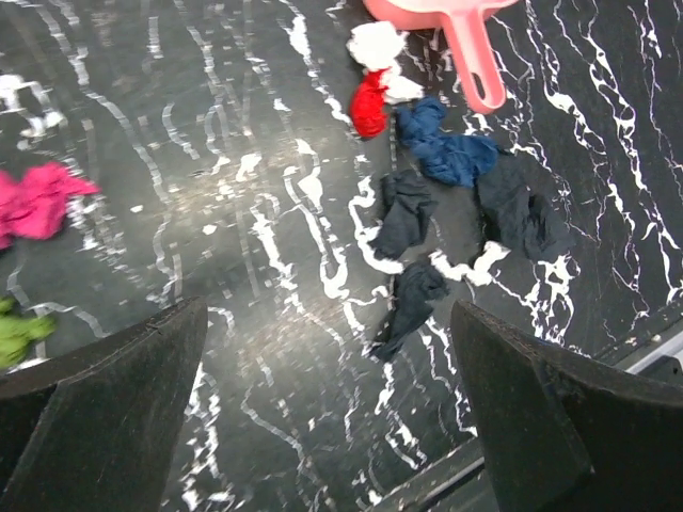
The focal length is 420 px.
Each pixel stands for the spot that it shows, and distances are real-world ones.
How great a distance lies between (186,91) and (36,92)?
3.54 inches

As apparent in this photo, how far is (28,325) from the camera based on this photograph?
0.252 m

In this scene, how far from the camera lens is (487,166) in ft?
1.077

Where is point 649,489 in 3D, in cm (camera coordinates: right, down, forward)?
(4.6, 3.4, 6.1)

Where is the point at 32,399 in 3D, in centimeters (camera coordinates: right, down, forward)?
(-4.7, 2.2, 6.4)

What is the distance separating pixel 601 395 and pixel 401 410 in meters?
0.292

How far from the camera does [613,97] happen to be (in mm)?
388

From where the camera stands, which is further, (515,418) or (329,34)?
(329,34)

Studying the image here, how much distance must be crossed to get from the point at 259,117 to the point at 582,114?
0.962 ft

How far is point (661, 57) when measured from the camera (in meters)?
0.402

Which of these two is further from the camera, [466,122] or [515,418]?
[466,122]

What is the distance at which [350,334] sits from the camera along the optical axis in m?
0.326

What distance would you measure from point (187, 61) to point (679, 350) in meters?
0.535

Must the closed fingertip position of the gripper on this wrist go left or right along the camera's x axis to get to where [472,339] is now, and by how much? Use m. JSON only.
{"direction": "right", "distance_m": 0.044}

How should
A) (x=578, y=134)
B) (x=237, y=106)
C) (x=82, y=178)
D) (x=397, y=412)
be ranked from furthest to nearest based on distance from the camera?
(x=578, y=134), (x=397, y=412), (x=237, y=106), (x=82, y=178)

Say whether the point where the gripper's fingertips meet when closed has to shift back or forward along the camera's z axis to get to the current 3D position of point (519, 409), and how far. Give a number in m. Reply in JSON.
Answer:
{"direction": "back", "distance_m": 0.054}

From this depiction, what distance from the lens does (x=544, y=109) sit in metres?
0.367

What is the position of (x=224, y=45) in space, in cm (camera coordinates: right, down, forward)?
(-7.6, -15.0, 29.0)

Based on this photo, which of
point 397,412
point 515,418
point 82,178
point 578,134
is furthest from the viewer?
point 578,134

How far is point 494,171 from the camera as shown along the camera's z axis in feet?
1.118

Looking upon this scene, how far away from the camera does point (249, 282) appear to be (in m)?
0.302

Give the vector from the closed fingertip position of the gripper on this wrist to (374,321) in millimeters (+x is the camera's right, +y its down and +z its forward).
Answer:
(34, 31, 181)

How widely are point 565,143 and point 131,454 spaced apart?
40.7cm

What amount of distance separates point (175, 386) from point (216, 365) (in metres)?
0.184

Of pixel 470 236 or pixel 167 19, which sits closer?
pixel 167 19

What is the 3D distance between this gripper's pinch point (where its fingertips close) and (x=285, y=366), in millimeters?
178

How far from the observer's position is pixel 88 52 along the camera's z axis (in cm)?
26.7
